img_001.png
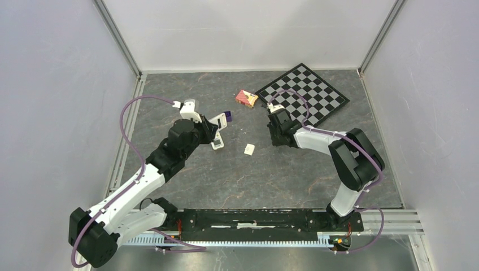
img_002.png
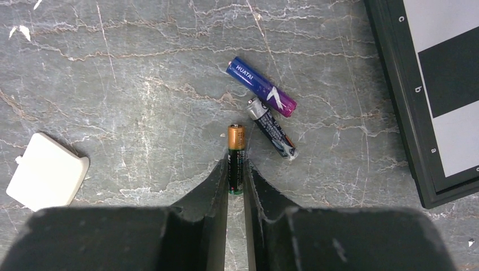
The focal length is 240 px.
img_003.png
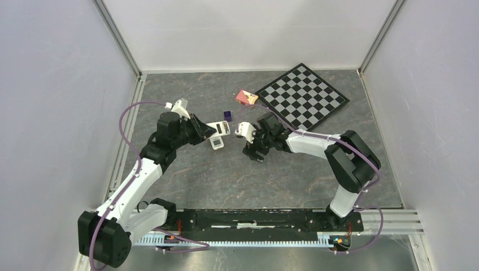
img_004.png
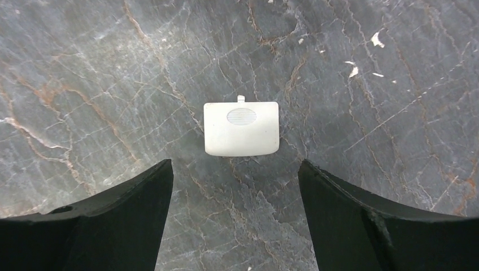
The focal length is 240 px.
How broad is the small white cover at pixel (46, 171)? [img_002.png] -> 42 millimetres
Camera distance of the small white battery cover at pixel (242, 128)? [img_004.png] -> 160 millimetres
